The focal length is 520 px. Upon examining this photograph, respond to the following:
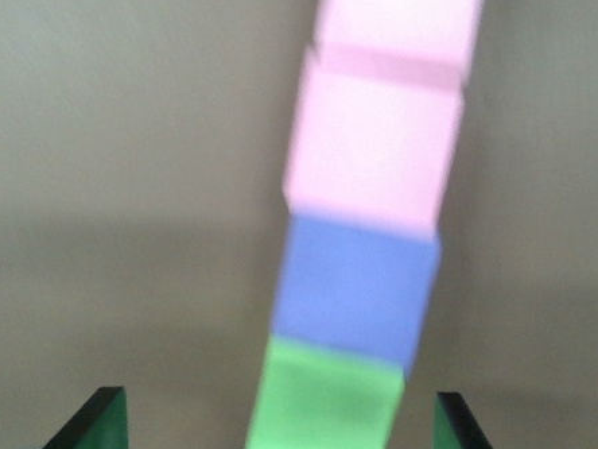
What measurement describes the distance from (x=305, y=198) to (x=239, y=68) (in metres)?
0.095

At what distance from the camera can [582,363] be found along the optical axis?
0.881ft

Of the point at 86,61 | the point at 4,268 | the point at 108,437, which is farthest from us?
the point at 4,268

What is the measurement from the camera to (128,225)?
0.285m

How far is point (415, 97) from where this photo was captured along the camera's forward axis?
198mm

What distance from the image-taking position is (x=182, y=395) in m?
0.296

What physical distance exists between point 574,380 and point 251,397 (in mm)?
174

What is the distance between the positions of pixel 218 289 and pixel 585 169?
198mm

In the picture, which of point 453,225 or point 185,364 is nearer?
point 453,225

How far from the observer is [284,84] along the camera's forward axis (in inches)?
10.42

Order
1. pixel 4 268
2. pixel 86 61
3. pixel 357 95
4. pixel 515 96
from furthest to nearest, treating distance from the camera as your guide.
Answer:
pixel 4 268 > pixel 86 61 > pixel 515 96 > pixel 357 95

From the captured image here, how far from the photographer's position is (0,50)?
10.98 inches

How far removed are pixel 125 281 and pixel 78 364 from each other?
58 millimetres

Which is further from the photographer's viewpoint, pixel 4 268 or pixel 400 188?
pixel 4 268

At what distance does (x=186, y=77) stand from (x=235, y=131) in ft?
0.122

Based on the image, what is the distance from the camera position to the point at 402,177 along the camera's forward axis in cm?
20.3

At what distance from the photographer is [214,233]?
0.280m

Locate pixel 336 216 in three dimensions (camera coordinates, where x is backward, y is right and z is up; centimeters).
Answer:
(-20.9, 1.5, 0.3)

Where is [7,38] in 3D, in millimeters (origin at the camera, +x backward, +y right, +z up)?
(-277, -154, 98)

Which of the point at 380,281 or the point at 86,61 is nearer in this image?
the point at 380,281

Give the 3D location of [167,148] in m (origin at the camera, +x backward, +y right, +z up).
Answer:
(-0.276, -0.069, 0.040)

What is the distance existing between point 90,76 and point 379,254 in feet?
0.591

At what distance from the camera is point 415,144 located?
201mm
